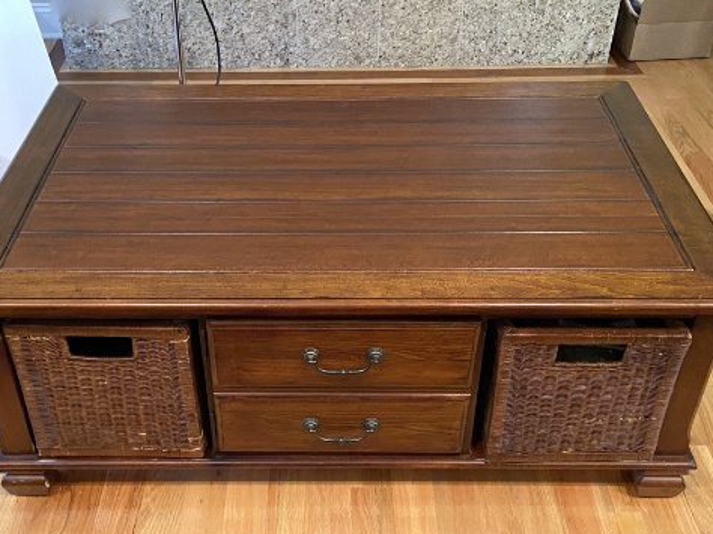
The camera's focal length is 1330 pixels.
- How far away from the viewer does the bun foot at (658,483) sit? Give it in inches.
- 90.1 inches
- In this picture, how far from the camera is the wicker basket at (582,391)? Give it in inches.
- 84.5 inches
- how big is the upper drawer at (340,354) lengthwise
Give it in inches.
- 16.4 inches
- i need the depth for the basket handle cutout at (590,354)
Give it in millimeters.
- 2167 millimeters
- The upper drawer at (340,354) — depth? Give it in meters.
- 2.123 meters
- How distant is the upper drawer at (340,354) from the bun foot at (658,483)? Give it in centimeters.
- 61.6 centimeters
